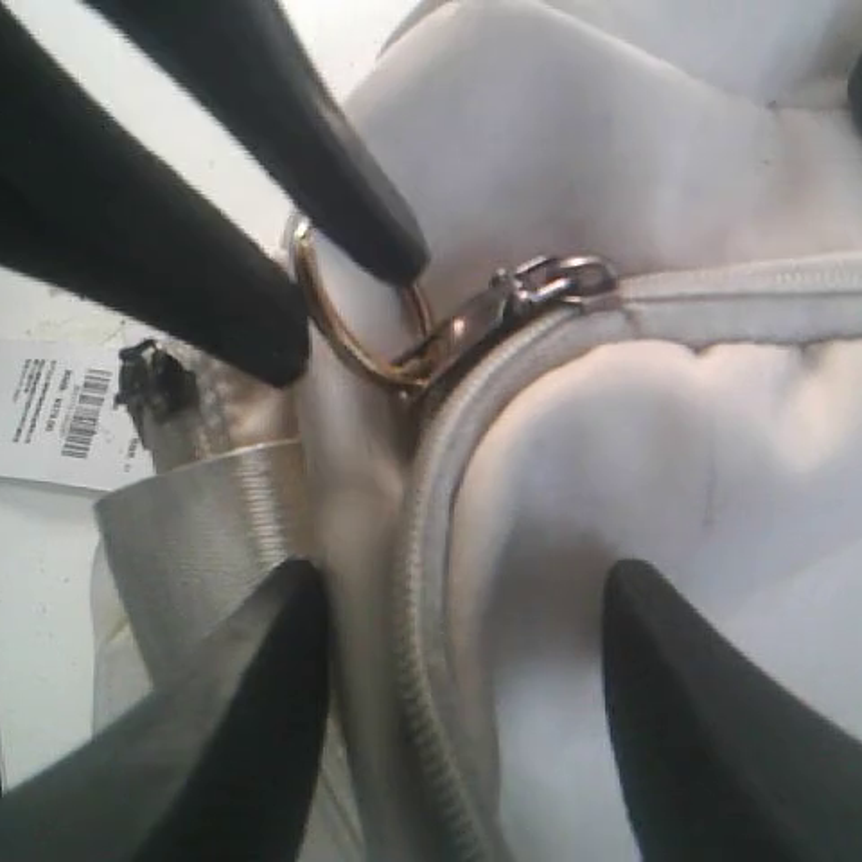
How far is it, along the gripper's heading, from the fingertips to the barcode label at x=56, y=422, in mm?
171 mm
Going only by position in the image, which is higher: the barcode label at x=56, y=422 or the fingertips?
the barcode label at x=56, y=422
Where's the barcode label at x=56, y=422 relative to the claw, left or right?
left
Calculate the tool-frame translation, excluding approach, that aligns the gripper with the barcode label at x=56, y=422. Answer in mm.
131 mm to the left; 38 mm down
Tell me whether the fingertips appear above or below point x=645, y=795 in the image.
above
